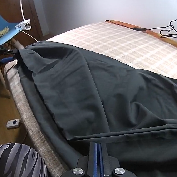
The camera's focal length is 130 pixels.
Operator: Let me know the depth of the pants located at x=94, y=92.
Robot: Its depth is about 0.258 meters.
Operator: Depth estimate for the blanket located at x=125, y=40, please.
Robot: Estimated at 0.457 meters.
Operator: Point x=96, y=76 vs point x=95, y=176: how much deeper into the scene is the first?
Robot: It's 0.243 meters deeper.
Operator: Give the depth of point x=98, y=103 relative to the camera.
Robot: It's 0.237 meters away.
